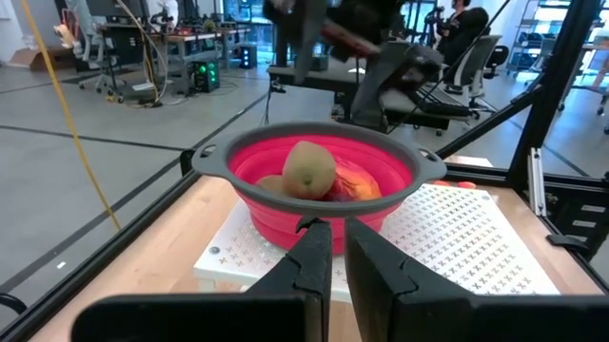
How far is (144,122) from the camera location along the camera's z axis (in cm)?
358.4

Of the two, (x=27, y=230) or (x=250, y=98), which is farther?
(x=250, y=98)

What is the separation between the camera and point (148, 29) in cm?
395.9

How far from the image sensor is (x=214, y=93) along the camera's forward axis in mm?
4891

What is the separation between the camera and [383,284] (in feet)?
0.215

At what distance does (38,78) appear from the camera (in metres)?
5.072

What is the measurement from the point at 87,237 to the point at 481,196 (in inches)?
81.86

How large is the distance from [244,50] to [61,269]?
503.7 cm

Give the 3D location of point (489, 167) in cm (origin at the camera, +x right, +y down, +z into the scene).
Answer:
(46.9, -1.7, 78.6)

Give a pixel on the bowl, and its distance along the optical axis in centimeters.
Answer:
[292,223], 25.0 centimeters

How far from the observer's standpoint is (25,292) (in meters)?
1.440

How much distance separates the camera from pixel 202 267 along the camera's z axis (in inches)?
10.64

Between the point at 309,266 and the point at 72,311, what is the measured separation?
1.462ft

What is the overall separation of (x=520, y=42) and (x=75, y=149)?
19.355 feet

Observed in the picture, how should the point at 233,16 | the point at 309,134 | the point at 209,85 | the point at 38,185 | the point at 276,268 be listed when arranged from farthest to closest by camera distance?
the point at 233,16 → the point at 209,85 → the point at 38,185 → the point at 309,134 → the point at 276,268

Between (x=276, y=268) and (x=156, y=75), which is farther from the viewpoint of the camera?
(x=156, y=75)

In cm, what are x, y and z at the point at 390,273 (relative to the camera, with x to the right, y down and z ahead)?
(1.8, 2.1, 6.6)

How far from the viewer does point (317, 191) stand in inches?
10.89
